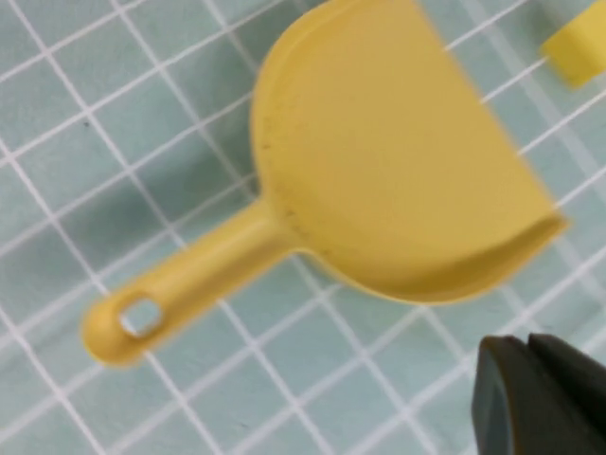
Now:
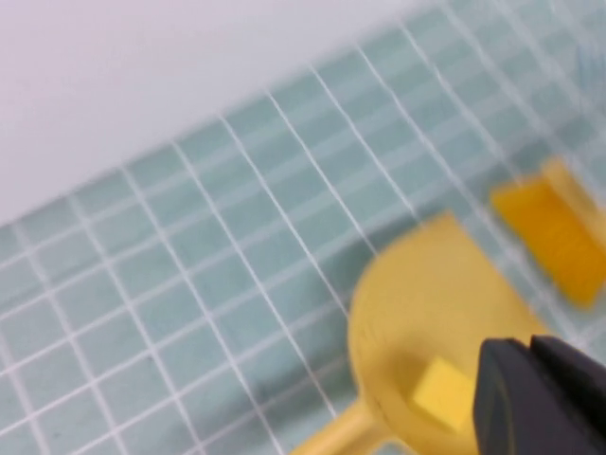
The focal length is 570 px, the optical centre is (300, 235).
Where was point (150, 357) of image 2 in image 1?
[89, 124]
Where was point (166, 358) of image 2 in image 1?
[112, 124]
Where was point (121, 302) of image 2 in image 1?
[35, 53]
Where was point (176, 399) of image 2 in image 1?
[135, 174]
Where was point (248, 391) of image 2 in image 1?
[227, 159]
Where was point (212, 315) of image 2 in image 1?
[165, 64]
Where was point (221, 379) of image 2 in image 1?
[190, 146]
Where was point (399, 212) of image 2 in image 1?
out of view
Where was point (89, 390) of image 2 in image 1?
[14, 170]
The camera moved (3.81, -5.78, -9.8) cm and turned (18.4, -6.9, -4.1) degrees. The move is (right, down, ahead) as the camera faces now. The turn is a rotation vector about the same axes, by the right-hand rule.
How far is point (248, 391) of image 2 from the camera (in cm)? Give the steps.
In image 1: (227, 159)
Lens distortion: small
Without the rotation = (227, 159) rotated by (-18.4, 6.9, 4.1) degrees = (295, 341)
Parallax in y = 341 − 391 = -50 px
Pixels from centre = 341 − 235 = 106 px
Depth = (focal length × move down − pixels from centre × move ahead) / parallax = (570 × (-5.78) − 106 × (-9.8)) / (-50) = (-3294.6 − (-1038.8)) / (-50) = -2255.8 / (-50) = 45.1 cm
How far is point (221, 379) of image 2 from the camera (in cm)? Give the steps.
In image 1: (190, 146)
Lens distortion: small
Without the rotation = (190, 146) rotated by (-18.4, 6.9, 4.1) degrees = (260, 326)
Parallax in y = 326 − 379 = -53 px
Pixels from centre = 326 − 235 = 91 px
Depth = (focal length × move down − pixels from centre × move ahead) / parallax = (570 × (-5.78) − 91 × (-9.8)) / (-53) = (-3294.6 − (-891.8)) / (-53) = -2402.8 / (-53) = 45.3 cm
